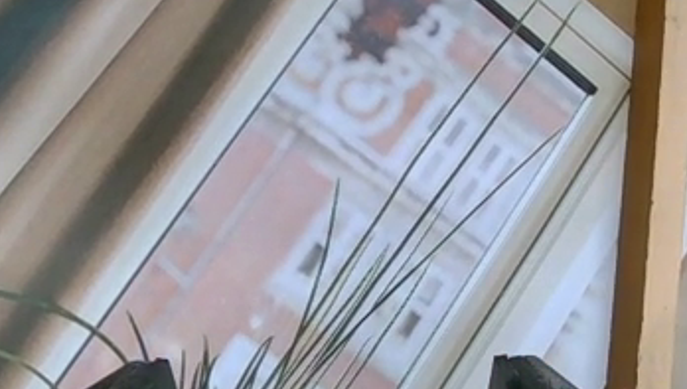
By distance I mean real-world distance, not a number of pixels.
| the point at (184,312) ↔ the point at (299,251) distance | 4.4 cm |
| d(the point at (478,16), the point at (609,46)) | 5.5 cm |
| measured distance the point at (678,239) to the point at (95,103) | 21.2 cm |
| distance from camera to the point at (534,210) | 31.7 cm |
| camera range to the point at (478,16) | 31.6 cm |
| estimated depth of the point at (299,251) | 29.7 cm |
